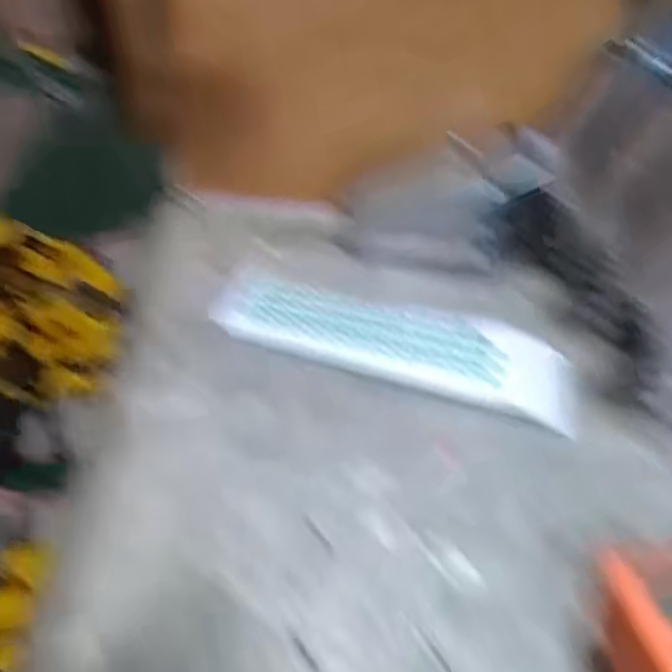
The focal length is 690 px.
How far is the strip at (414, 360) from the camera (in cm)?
45.1
